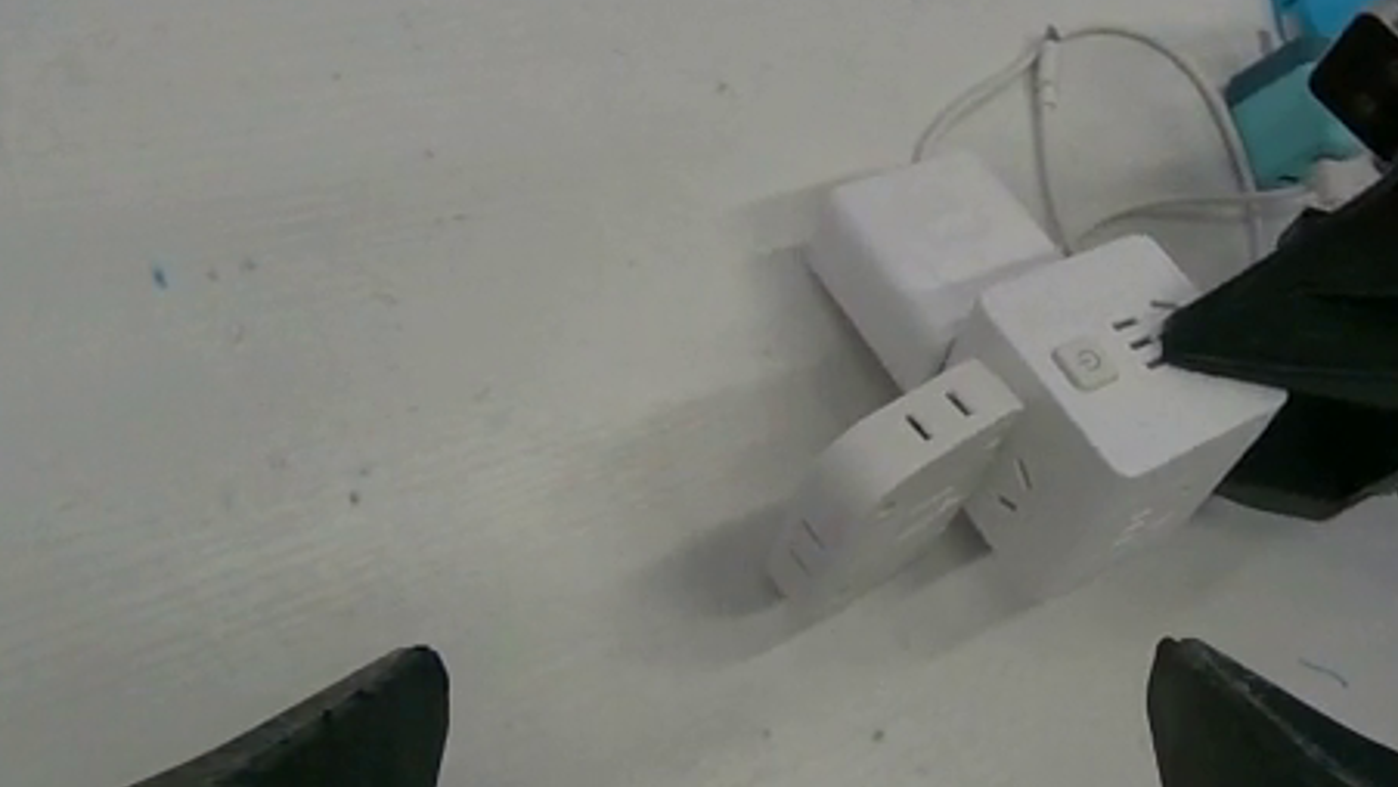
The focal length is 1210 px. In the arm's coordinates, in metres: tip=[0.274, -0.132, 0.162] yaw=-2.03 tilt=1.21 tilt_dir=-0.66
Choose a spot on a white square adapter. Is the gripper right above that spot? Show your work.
White square adapter: at (1126, 438)
Where the gripper would land: (507, 743)
Gap right in the image ≈ 0.108 m
Gap up in the image ≈ 0.063 m
Image right, in the arm's axes = (cos(yaw), sin(yaw)) = (cos(-2.03), sin(-2.03)) = (-0.443, -0.896)
Image up, in the arm's axes = (-sin(yaw), cos(yaw)) = (0.896, -0.443)
Move = gap right × image right + gap up × image up = 0.108 × (-0.443, -0.896) + 0.063 × (0.896, -0.443) = (0.009, -0.125) m
New position = tip + move = (0.274, -0.132) + (0.009, -0.125) = (0.283, -0.257) m
Length of the move = √(0.009² + (-0.125)²) = 0.125 m
Lined up (within 0.02 m)? 0.125 ≥ 0.02, so no
